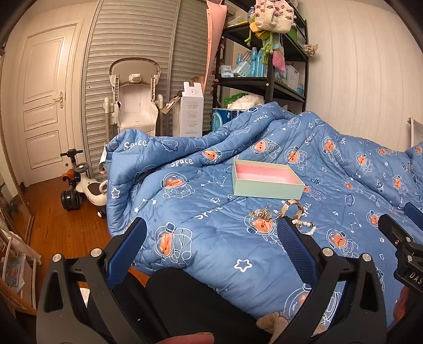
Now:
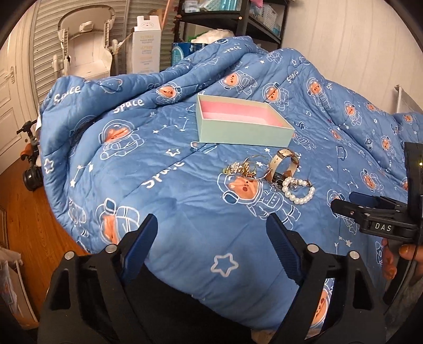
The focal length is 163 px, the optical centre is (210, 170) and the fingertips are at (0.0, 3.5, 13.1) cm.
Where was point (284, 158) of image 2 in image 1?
[290, 205]
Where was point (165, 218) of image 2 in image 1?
[209, 237]
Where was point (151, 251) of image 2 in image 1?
[197, 255]
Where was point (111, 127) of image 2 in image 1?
[170, 177]
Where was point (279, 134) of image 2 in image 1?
[293, 189]
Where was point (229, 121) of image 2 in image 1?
[256, 181]
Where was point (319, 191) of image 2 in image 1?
[321, 229]
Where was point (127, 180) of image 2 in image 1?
[184, 213]
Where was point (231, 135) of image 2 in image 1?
[257, 191]
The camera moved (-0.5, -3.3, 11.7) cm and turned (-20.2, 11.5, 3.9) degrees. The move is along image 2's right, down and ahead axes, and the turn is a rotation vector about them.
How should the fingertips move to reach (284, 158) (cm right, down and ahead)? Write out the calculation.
Match in image 1: (290, 205)
Lens distortion: too large to triangulate
Depth: about 21.8 cm
Right of the camera: about 10.7 cm
Down from the camera: about -1.8 cm
Offset = (right, down, depth) - fingertips = (10.7, -1.8, 21.8) - (0.0, 3.5, 13.1) = (10.7, -5.3, 8.7) cm
Between the fingers? no
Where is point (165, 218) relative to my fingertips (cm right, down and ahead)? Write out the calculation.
Match in image 1: (209, 237)
Lens distortion: too large to triangulate
Depth: about 16.7 cm
Right of the camera: about -4.9 cm
Down from the camera: about 5.2 cm
Offset = (right, down, depth) - fingertips = (-4.9, 5.2, 16.7) - (0.0, 3.5, 13.1) = (-4.9, 1.7, 3.6) cm
Between the fingers? no
